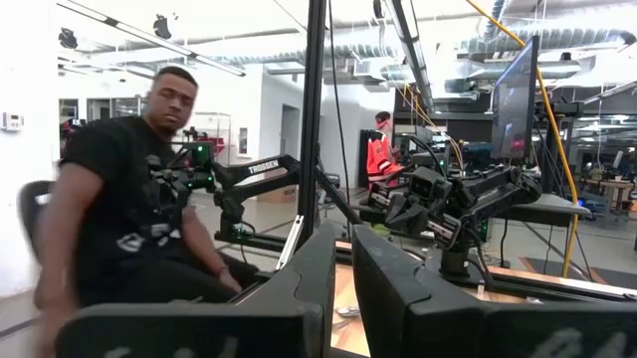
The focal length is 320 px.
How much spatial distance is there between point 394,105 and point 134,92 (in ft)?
12.03

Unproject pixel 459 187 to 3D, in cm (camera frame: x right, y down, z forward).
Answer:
(27.2, 1.3, 61.4)

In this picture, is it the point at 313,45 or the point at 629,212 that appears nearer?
the point at 313,45

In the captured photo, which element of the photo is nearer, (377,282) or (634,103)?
(377,282)

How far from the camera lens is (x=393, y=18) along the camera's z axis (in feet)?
11.46

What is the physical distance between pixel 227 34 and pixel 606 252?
5.15 meters

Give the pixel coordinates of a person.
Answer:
(129, 209)

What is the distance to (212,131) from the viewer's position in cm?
463.6

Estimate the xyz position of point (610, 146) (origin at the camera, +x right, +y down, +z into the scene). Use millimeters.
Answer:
(3989, -462, 4327)

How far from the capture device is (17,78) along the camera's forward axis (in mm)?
1796

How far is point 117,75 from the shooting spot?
442.3 centimetres

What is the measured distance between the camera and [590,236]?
3.97m

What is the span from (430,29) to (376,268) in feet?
15.01

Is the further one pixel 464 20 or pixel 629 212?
pixel 629 212

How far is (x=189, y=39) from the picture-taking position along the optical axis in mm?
4377

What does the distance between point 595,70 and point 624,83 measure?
1.149ft

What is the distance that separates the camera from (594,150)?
438.6 cm

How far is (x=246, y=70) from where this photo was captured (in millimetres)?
4700
